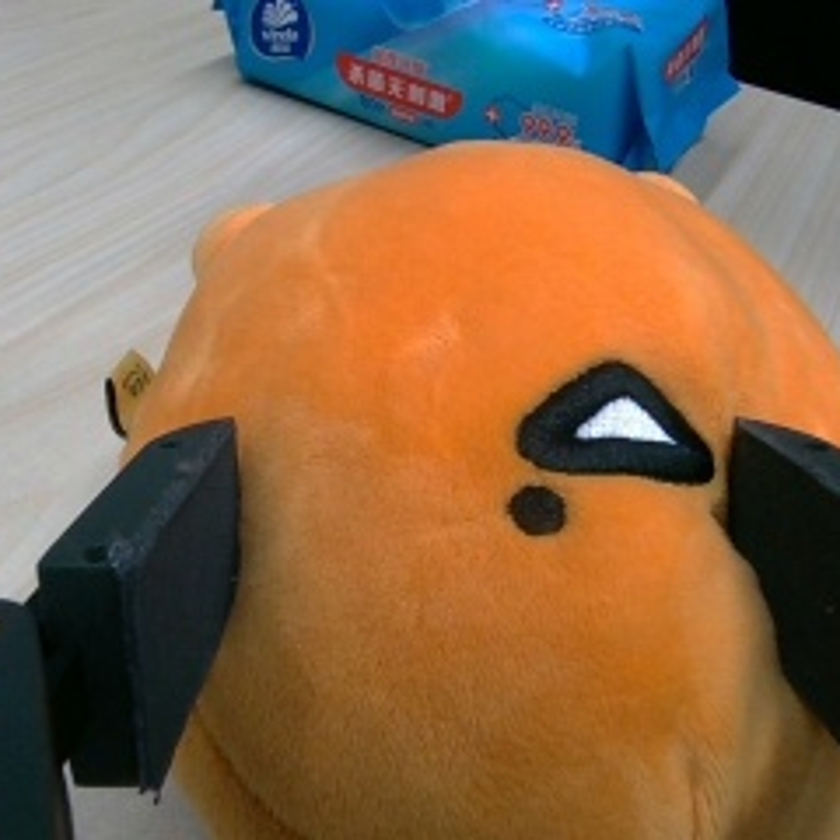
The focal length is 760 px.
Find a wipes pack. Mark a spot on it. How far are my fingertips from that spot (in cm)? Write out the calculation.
Where the fingertips would meet: at (477, 471), depth ≈ 11.4 cm
Wipes pack: at (600, 78), depth ≈ 27.3 cm
Forward = object depth - fingertip depth = 27.3 - 11.4 = 15.9 cm
Right of the fingertips ≈ 5.8 cm
Down from the fingertips ≈ -13.1 cm
Total distance = sqrt(forward^2 + right^2 + down^2) = sqrt(15.9^2 + 5.8^2 + (-13.1)^2) = 21.4 cm
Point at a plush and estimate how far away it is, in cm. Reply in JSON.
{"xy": [488, 334], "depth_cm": 8.9}
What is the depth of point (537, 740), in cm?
7.8
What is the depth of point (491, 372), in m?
0.087
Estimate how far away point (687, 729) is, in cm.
7.9
